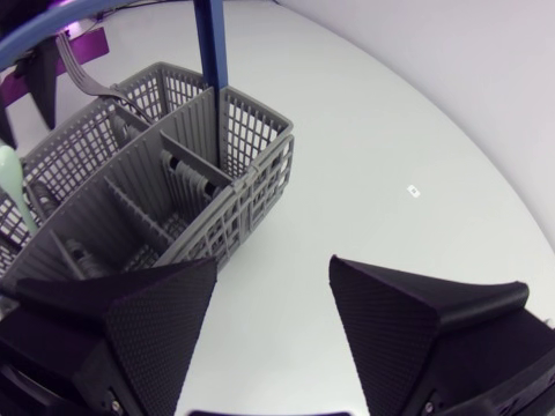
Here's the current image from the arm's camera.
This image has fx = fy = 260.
In camera coordinates, pixel (501, 214) has a depth of 33 centimeters.
Measured from the camera, pixel (482, 184) is 36 centimeters away.
The camera is separated from pixel (364, 344) by 8 centimeters.
The actual distance between pixel (482, 184) and pixel (364, 344) is close to 44 centimeters.
